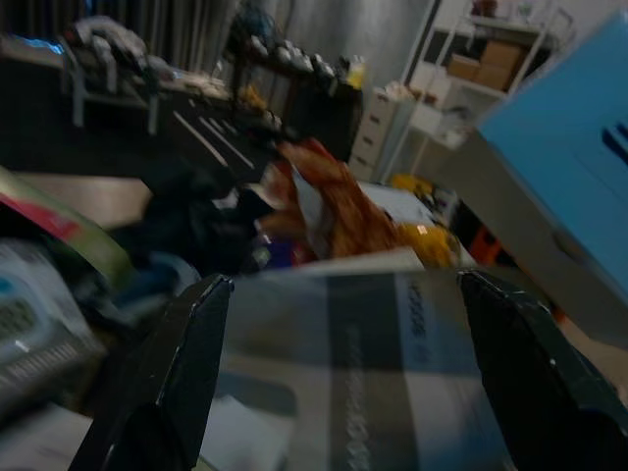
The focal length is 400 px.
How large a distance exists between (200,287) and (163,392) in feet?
0.076

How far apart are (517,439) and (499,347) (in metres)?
0.018

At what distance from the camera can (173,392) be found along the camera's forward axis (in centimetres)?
6.9

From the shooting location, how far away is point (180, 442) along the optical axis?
70 millimetres

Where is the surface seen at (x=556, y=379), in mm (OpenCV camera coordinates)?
(41, 25, 68)

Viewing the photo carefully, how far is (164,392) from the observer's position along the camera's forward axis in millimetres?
65

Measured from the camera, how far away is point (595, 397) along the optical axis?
0.209 feet

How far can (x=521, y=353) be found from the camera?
0.262 ft

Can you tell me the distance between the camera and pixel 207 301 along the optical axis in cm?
8.1

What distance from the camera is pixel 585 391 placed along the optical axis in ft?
0.213

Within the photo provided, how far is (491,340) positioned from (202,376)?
2.55 inches

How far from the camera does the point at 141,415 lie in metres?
0.060

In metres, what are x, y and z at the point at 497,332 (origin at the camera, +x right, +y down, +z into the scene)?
(0.040, 0.022, 0.090)

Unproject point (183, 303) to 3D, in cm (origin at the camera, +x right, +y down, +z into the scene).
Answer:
(-2.7, 1.4, 8.1)

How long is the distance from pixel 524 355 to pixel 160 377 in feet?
0.223

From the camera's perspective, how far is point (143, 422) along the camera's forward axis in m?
0.060
